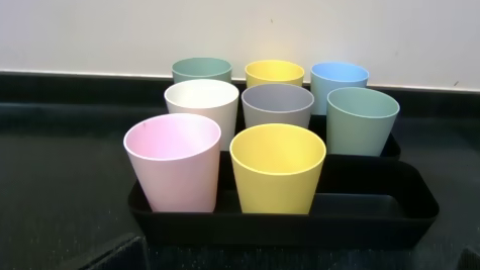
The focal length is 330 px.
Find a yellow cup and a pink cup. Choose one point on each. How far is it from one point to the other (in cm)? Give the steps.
Yellow cup: pixel (277, 152), depth ≈ 29.2 cm
Pink cup: pixel (172, 143), depth ≈ 28.3 cm
Offset in the image plane ≈ 9.1 cm
Depth offset = 29.2 − 28.3 = 0.9 cm
Distance = √(offset in the image plane² + depth offset²) = √(9.1² + 0.9²) = 9.1 cm
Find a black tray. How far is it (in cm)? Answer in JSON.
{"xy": [372, 192], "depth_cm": 34.0}
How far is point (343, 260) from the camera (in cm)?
27.6
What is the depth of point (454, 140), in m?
0.460
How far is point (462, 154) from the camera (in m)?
0.430
